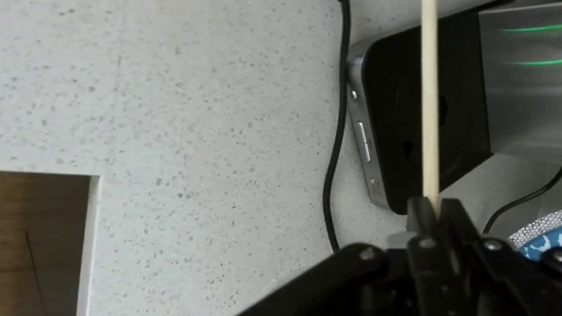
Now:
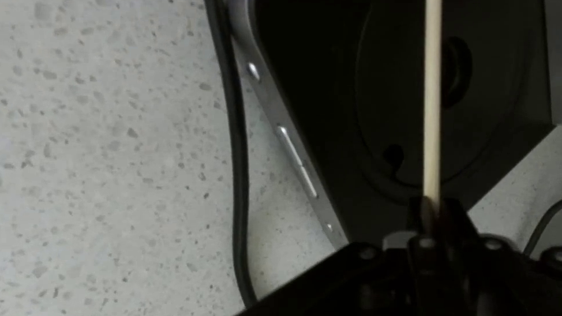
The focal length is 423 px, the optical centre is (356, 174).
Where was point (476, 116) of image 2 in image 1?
[448, 137]
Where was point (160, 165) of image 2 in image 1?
[304, 134]
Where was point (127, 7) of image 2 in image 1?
[307, 64]
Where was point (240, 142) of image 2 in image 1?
[341, 127]
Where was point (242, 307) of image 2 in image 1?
[322, 222]
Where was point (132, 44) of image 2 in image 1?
[306, 79]
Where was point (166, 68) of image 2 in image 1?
[315, 91]
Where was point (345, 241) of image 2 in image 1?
[382, 186]
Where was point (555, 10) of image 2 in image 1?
[489, 89]
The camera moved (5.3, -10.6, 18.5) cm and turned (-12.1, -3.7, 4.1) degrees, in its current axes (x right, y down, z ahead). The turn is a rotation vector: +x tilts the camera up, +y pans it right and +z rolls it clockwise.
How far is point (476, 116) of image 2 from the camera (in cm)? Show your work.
In image 1: (448, 137)
Lens distortion: small
Corrected for the turn = (448, 137) rotated by (12.1, 3.7, -4.1) degrees = (476, 34)
Shift in y = 34 - 116 = -82 px
Pixels from centre = 34 - 174 = -140 px
Depth = (focal length * move down - pixels from centre * move ahead) / shift = (423 * (-10.6) - (-140) * 18.5) / (-82) = (-4483.8 - (-2590)) / (-82) = -1893.8 / (-82) = 23.1 cm
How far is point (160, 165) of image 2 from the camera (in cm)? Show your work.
In image 1: (304, 134)
Lens distortion: small
Corrected for the turn = (304, 134) rotated by (12.1, 3.7, -4.1) degrees = (324, 44)
Shift in x = 324 - 160 = 164 px
Pixels from centre = 324 - 356 = -32 px
Depth = (focal length * move right - pixels from centre * move ahead) / shift = (423 * 5.3 - (-32) * 18.5) / 164 = (2241.9 - (-592)) / 164 = 2833.9 / 164 = 17.3 cm
